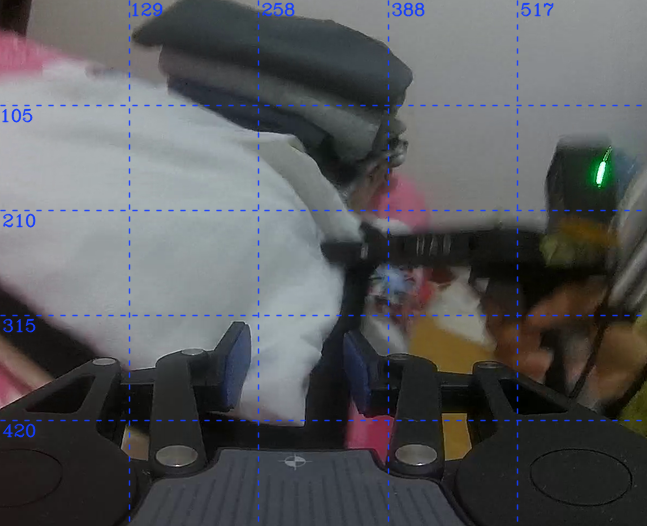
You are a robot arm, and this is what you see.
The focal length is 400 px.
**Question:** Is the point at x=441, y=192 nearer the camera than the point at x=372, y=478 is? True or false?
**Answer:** False

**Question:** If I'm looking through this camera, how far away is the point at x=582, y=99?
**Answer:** About 973 mm

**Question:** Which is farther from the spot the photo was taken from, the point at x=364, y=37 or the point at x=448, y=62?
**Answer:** The point at x=448, y=62

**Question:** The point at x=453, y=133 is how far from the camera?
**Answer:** About 1135 mm

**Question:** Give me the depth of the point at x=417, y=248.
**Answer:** About 202 mm

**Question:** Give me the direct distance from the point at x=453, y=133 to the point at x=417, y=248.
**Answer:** About 1067 mm

